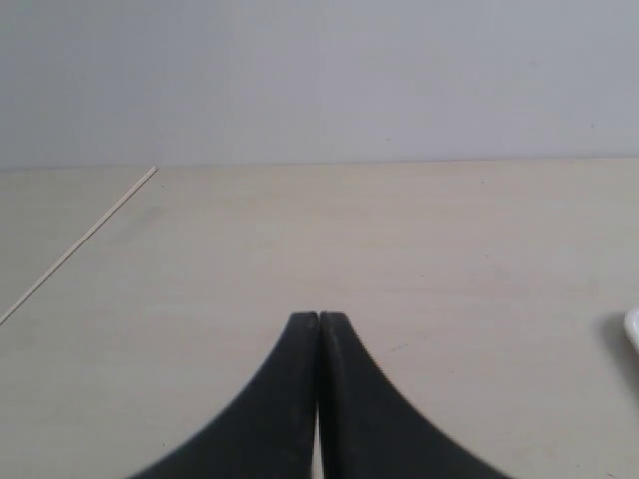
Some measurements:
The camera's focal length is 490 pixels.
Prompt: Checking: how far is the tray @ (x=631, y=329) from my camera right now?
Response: about 36.3cm

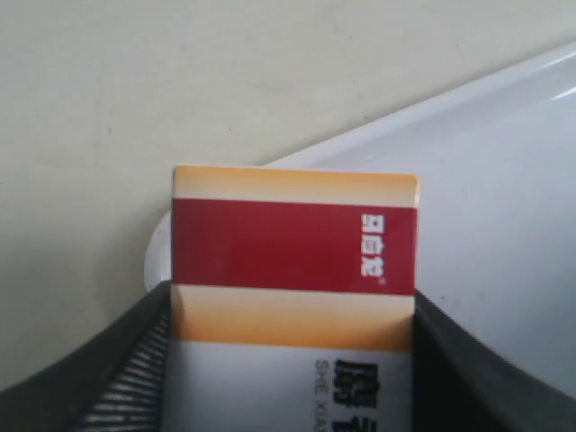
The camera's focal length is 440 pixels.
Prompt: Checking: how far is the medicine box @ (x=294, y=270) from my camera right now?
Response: about 10.1cm

